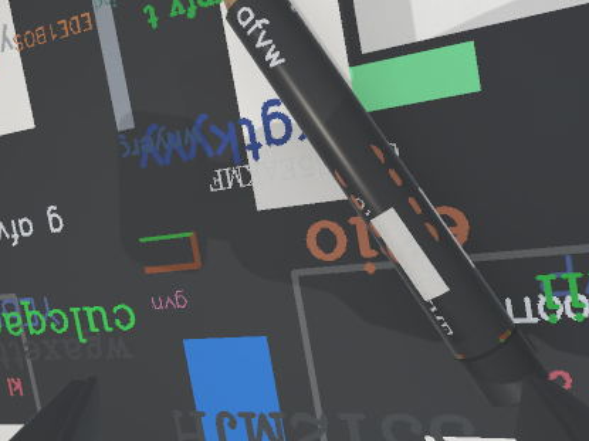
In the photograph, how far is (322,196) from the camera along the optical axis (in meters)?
0.16

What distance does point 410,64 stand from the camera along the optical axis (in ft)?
0.47

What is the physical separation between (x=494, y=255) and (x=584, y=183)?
0.091 feet

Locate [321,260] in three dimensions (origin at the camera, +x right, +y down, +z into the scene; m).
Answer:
(0.008, 0.011, 0.162)

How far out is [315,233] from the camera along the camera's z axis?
0.16m

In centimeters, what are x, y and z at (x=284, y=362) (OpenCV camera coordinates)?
(-0.3, 4.3, 17.2)

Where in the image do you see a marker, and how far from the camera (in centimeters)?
[375,180], 13.6 centimeters

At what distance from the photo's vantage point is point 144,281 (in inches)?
7.16

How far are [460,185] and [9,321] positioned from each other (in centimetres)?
16.7

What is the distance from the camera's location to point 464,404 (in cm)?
15.8

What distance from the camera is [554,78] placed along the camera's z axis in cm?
13.5

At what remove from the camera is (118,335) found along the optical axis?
189mm

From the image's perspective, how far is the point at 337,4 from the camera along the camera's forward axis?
0.480ft
